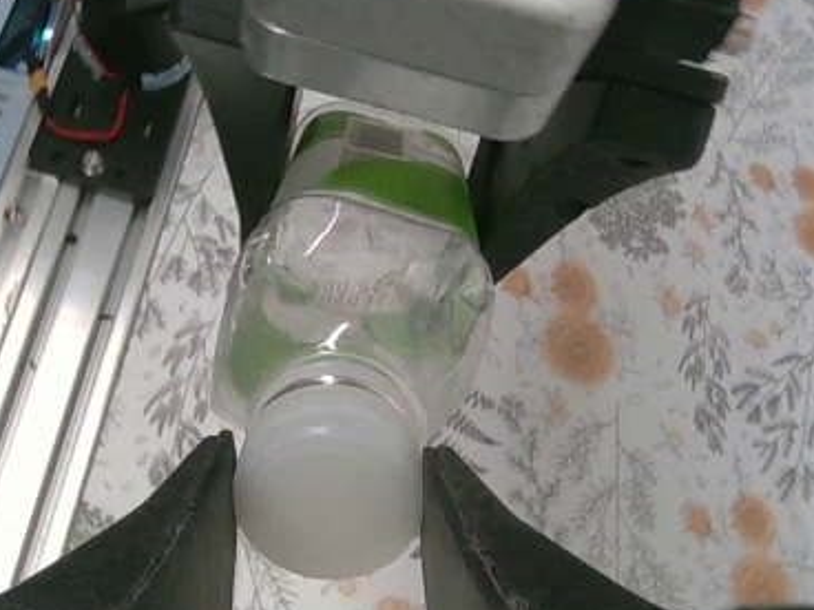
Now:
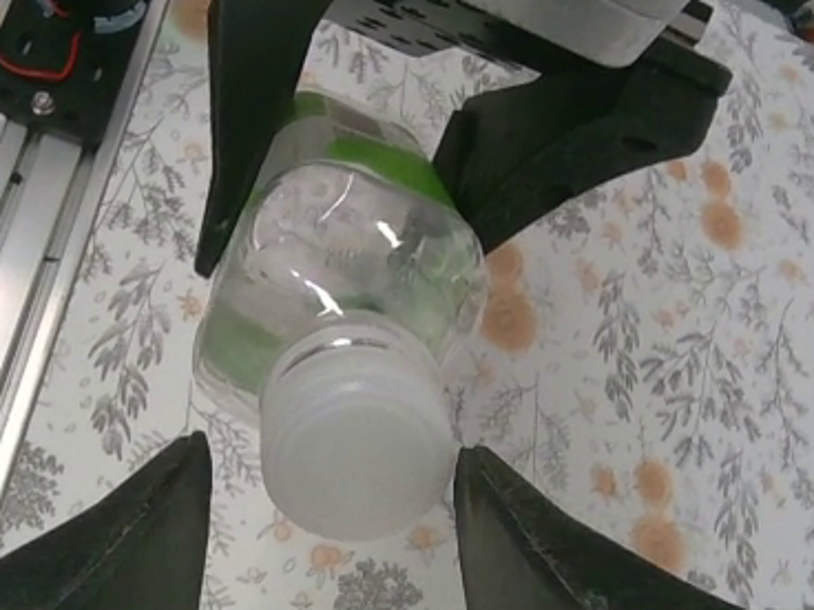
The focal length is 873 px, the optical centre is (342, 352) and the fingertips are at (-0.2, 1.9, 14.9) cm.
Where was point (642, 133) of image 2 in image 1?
[630, 152]
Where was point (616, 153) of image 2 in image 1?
[615, 170]
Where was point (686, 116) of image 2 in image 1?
[678, 131]
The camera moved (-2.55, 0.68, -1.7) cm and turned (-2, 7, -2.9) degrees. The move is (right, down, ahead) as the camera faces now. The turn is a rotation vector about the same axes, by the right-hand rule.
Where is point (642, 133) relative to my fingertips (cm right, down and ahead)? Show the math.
Same point in image 1: (630, 152)
Lens distortion: small
Without the rotation = (630, 152) rotated by (2, -7, 2.9) degrees = (528, 139)
Parallax in x = 528 - 642 = -114 px
Pixels from centre = 528 - 342 = 186 px
Depth = (focal length * move right - pixels from centre * move ahead) / parallax = (873 * (-2.55) - 186 * (-1.7)) / (-114) = (-2226.15 - (-316.2)) / (-114) = -1909.95 / (-114) = 16.8 cm
Right of the camera = (x - centre x) * depth / focal length = (642 - 342) * 16.8 / 873 = 5.8 cm
Down from the camera = (y - centre y) * depth / focal length = (133 - 352) * 16.8 / 873 = -4.2 cm
From the fingertips = (right, down, depth) - fingertips = (5.8, -4.2, 16.8) - (-0.2, 1.9, 14.9) = (6.0, -6.1, 1.9) cm
Between the fingers? no
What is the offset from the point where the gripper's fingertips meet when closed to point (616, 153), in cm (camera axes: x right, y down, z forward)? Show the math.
Same point in image 1: (615, 170)
Lens distortion: small
Without the rotation = (615, 170) rotated by (2, -7, 2.9) degrees = (513, 155)
Parallax in x = 513 - 616 = -103 px
Pixels from centre = 513 - 342 = 171 px
Depth = (focal length * move right - pixels from centre * move ahead) / parallax = (873 * (-2.55) - 171 * (-1.7)) / (-103) = (-2226.15 - (-290.7)) / (-103) = -1935.45 / (-103) = 18.8 cm
Right of the camera = (x - centre x) * depth / focal length = (616 - 342) * 18.8 / 873 = 5.9 cm
Down from the camera = (y - centre y) * depth / focal length = (153 - 352) * 18.8 / 873 = -4.3 cm
From the fingertips = (right, down, depth) - fingertips = (5.9, -4.3, 18.8) - (-0.2, 1.9, 14.9) = (6.1, -6.2, 3.9) cm
Between the fingers? no
